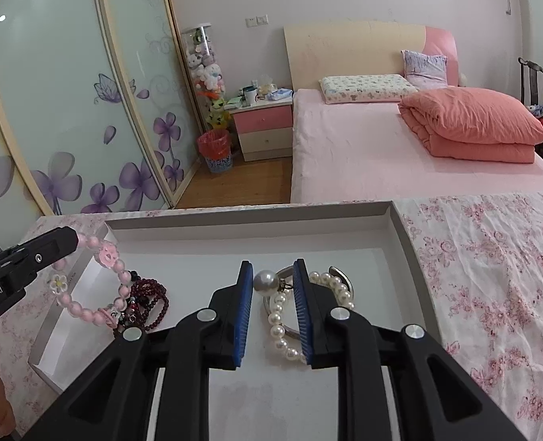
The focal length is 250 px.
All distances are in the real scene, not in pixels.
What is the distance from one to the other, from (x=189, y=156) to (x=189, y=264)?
72.22 inches

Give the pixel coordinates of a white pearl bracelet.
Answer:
[280, 330]

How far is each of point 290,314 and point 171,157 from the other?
1701 millimetres

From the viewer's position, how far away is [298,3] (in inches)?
51.64

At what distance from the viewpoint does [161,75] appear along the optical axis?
1.415m

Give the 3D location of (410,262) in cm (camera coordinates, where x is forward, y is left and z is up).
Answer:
(16.0, -10.3, -3.2)

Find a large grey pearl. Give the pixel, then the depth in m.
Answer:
(266, 282), 0.119 m

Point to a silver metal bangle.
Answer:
(343,276)

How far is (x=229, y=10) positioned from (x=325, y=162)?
158.9 cm

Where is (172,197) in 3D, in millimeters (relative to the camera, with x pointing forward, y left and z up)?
(1607, 690, 153)

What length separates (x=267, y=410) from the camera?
12.2cm

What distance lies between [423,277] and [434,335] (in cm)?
4.1

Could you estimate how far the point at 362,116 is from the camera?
1179mm

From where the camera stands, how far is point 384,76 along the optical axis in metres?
1.446

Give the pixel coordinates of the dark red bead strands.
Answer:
[150, 298]

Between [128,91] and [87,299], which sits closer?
[87,299]

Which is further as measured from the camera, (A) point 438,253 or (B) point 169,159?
(B) point 169,159

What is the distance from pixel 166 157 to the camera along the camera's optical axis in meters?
1.565

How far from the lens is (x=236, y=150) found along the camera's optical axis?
1970 mm

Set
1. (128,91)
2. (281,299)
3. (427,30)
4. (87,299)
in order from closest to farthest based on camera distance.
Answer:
(281,299) < (87,299) < (128,91) < (427,30)

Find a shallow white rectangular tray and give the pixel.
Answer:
[373, 246]

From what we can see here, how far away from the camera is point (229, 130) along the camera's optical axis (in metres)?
1.870
